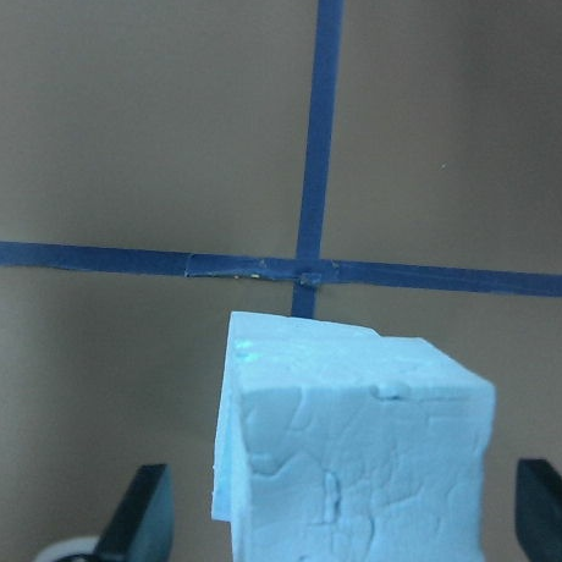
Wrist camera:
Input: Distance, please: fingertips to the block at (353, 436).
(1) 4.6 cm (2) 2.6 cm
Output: 1
